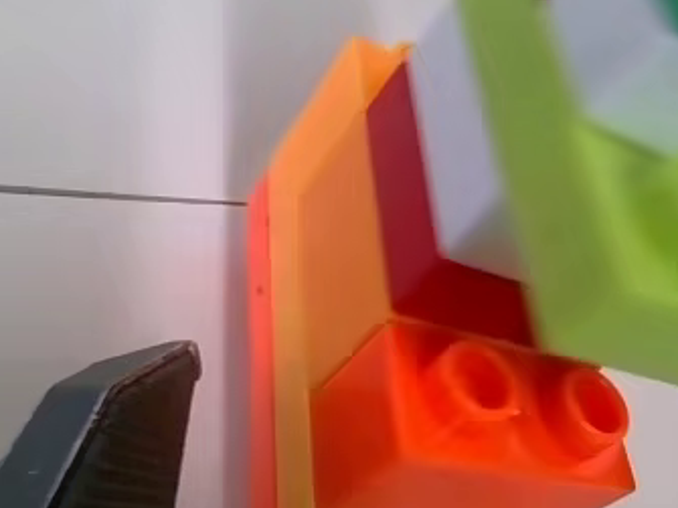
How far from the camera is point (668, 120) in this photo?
6.8cm

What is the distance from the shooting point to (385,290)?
0.10 meters

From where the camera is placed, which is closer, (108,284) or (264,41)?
(108,284)

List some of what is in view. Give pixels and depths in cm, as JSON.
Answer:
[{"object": "block toy", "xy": [456, 446], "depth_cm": 8.7}]

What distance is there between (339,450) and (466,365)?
2.0 centimetres

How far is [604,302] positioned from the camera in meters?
0.06

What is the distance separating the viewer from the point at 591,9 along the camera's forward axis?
68 millimetres

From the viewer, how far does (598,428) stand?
9.4 cm

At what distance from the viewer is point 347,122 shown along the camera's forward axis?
0.387 feet

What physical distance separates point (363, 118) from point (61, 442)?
0.06 m

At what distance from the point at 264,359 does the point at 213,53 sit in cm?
8.2

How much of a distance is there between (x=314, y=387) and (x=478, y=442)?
0.093 feet

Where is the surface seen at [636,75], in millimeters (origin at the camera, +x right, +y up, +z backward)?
(24, 14, -65)

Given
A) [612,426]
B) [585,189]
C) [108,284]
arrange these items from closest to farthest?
[585,189] < [612,426] < [108,284]

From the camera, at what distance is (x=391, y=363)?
9.0 cm

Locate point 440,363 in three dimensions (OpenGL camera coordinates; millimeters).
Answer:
(11, -12, -88)

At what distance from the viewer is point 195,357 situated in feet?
0.34
